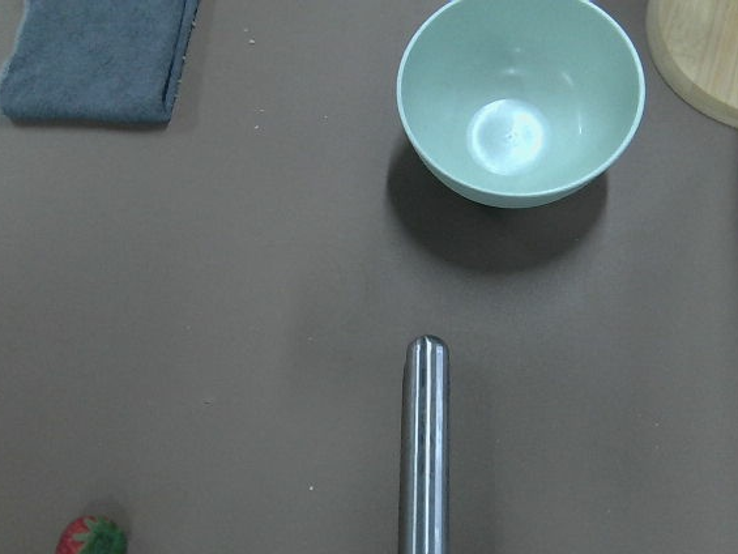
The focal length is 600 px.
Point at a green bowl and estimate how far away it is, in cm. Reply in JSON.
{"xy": [521, 92], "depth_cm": 38.0}
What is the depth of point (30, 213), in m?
0.397
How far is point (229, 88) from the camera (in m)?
0.410
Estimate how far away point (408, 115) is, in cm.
33.6
